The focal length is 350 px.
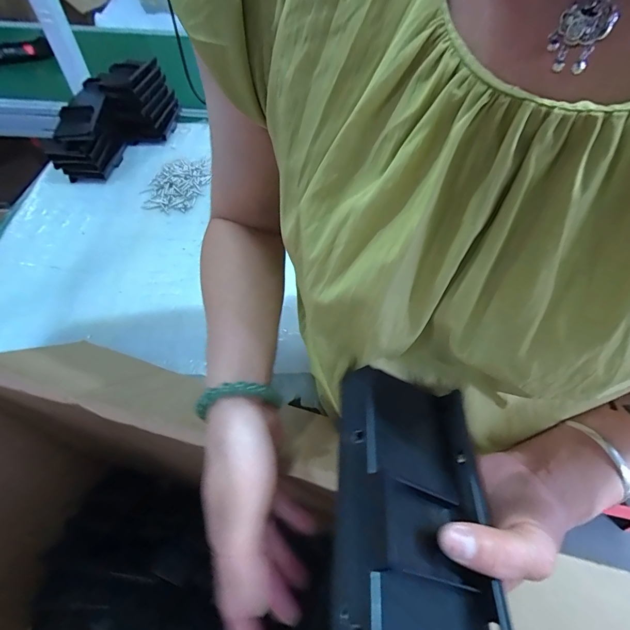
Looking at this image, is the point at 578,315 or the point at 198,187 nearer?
the point at 578,315

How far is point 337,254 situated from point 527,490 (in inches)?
6.91

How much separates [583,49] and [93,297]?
62.2 cm

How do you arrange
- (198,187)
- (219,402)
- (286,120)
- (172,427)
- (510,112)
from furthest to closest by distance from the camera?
(198,187) → (172,427) → (219,402) → (286,120) → (510,112)

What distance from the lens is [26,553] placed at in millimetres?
471

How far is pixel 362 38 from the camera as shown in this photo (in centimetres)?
14.2

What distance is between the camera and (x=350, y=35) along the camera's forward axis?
0.14 m

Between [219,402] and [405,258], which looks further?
[219,402]

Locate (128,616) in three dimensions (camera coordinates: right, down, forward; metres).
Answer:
(-0.248, 0.402, 0.468)

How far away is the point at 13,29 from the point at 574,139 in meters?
1.58

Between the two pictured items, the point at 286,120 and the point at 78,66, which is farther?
the point at 78,66

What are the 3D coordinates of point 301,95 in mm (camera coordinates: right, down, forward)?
(-6, -103, 166)

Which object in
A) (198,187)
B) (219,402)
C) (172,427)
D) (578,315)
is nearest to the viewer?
(578,315)

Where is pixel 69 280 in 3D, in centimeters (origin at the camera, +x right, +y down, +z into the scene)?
(-39.8, -5.7, 57.1)

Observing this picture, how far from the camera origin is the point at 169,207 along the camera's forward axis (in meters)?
0.69

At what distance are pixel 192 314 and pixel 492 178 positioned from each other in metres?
0.48

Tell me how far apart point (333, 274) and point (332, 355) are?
0.224 ft

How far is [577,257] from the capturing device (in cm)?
13.8

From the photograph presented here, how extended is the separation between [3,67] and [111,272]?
38.60 inches

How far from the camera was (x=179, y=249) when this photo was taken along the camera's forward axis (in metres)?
0.62

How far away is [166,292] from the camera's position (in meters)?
0.56

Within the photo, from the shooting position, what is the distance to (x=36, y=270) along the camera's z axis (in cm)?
57.2

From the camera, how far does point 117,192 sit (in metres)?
0.71
